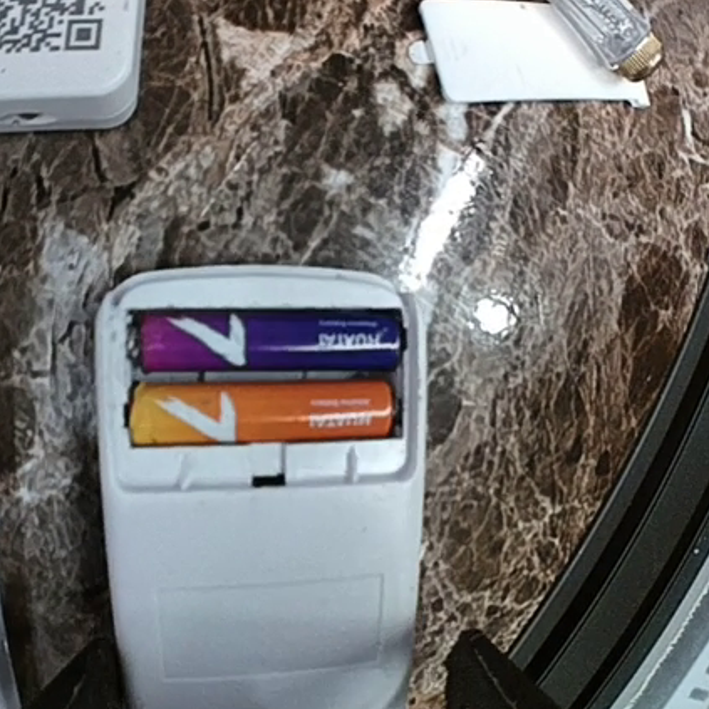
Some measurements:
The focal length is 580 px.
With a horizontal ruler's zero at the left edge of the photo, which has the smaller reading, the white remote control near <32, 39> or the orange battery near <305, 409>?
The white remote control
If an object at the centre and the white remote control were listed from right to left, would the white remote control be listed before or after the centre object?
After
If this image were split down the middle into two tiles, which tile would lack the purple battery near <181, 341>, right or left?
Right
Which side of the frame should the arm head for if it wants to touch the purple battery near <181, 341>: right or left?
Left
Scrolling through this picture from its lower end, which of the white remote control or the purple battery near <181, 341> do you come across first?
The purple battery
